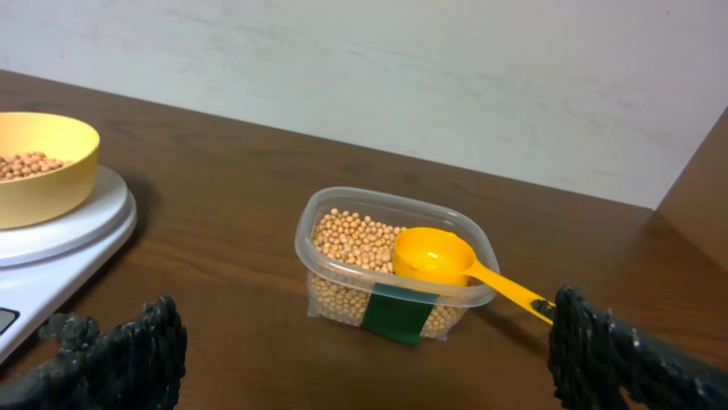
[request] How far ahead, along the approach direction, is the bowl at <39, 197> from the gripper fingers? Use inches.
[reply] Looking down the gripper's axis, the fingertips are behind the bowl at <39, 197> by 6.2 in.
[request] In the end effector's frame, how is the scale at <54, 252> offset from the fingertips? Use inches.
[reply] The hand-frame displacement from the fingertips to the scale at <54, 252> is 8.6 in to the left, 2.7 in down and 5.8 in forward.
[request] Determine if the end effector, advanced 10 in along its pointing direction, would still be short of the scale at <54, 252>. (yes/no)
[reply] no
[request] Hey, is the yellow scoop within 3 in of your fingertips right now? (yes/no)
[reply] no
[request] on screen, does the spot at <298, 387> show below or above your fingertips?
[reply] In the picture, the spot at <298, 387> is below the fingertips.
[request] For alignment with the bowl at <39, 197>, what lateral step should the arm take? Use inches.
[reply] The horizontal offset in the image from the tool tip to the bowl at <39, 197> is 8.7 in to the left.
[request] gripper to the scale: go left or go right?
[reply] Measured against the claw, the scale lies left.
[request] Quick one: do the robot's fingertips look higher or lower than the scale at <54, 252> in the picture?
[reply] The robot's fingertips are lower in the picture.
